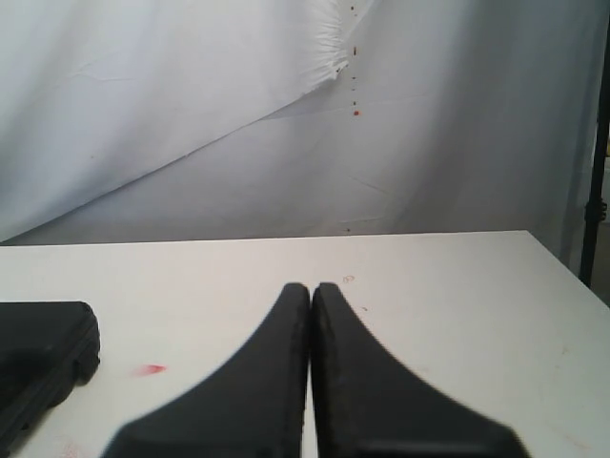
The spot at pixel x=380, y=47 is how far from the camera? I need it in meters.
Looks like 0.845 m.

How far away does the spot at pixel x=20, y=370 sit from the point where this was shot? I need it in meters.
Estimated at 0.391 m.

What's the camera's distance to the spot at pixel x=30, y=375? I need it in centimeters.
The camera is 39.1 cm from the spot at pixel x=30, y=375.

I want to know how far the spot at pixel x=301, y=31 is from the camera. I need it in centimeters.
I'd estimate 81.8 cm.

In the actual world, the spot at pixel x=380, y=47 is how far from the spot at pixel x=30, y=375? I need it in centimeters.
My estimate is 72.2 cm.

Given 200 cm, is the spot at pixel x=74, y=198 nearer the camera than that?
Yes.

